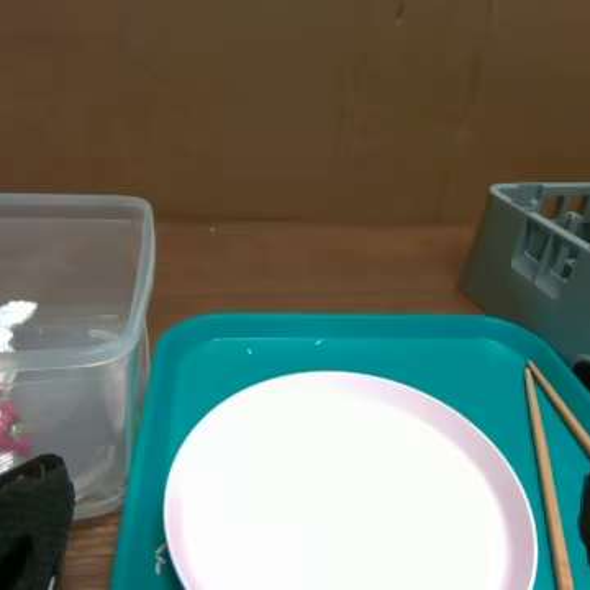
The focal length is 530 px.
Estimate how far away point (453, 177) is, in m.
0.638
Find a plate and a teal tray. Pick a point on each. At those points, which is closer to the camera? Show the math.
Plate: at (344, 489), depth ≈ 29.2 cm
Teal tray: at (456, 354), depth ≈ 42.2 cm
Compare the depths: 29.2 < 42.2
Answer: plate
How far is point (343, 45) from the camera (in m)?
0.535
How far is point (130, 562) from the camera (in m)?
0.240
